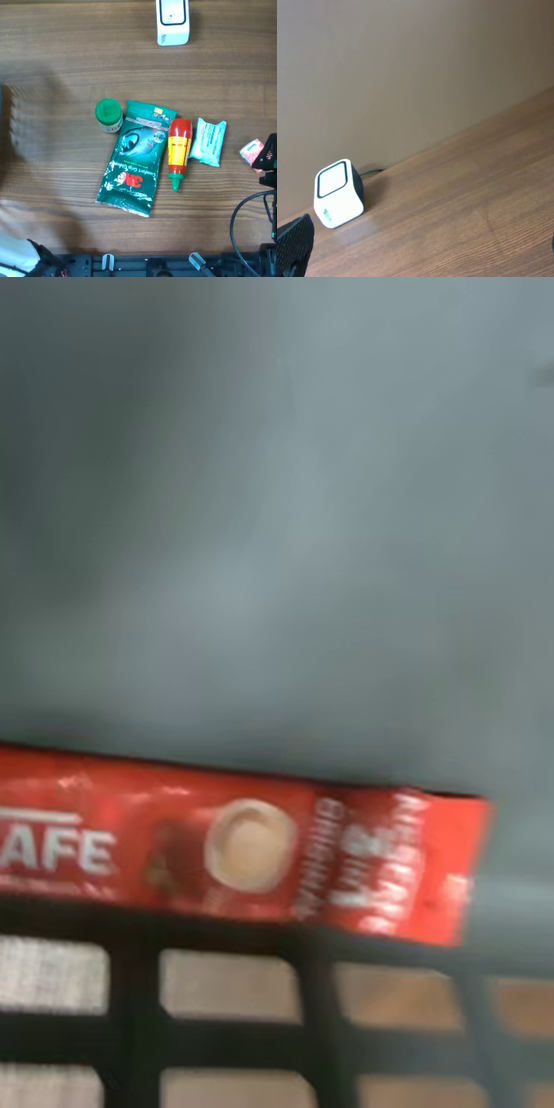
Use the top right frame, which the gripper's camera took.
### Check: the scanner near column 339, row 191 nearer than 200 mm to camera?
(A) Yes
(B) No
B

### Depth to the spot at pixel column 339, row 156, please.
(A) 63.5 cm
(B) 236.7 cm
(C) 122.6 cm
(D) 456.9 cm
A

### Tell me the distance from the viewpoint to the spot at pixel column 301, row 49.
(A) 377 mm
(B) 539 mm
B

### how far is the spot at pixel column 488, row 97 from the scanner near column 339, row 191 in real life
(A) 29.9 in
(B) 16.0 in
B

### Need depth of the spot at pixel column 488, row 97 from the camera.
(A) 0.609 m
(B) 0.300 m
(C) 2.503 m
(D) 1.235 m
A

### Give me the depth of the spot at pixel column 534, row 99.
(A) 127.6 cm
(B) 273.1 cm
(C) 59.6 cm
C

